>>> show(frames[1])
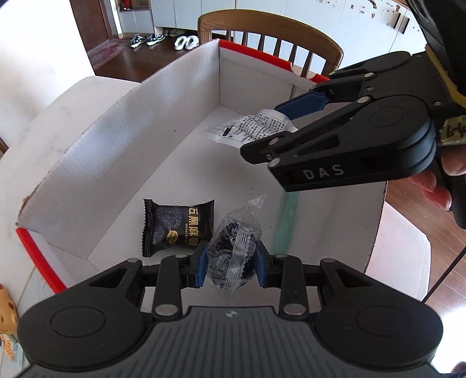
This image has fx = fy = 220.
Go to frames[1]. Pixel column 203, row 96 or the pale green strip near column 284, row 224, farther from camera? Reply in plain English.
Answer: Pixel column 203, row 96, by depth.
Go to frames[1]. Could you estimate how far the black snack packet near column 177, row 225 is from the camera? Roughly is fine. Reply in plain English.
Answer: Around 19 centimeters.
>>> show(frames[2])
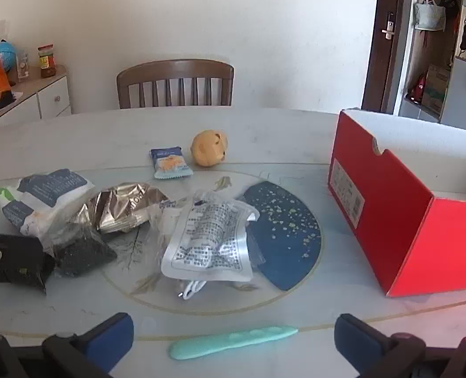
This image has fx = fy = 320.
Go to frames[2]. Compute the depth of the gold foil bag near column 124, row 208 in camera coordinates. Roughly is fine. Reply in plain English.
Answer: Depth: 31 centimeters.
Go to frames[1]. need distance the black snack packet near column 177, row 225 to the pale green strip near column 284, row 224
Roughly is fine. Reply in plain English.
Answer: Straight line: 10 centimeters.
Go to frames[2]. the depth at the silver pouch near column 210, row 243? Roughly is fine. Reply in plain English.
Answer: Somewhere near 25 centimeters.
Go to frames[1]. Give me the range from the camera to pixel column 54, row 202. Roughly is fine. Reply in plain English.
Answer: Close to 13 centimeters.
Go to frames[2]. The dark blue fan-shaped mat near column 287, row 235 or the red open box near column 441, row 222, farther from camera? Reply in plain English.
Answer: The dark blue fan-shaped mat is deeper.
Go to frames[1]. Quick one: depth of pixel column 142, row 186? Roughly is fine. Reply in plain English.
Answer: Around 23 centimeters.
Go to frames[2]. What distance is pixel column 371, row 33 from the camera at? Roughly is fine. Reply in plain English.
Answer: I'd estimate 118 centimeters.
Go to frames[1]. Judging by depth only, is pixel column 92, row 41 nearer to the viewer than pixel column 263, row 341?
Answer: No
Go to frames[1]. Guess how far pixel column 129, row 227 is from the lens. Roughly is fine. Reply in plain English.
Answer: 21 centimeters.
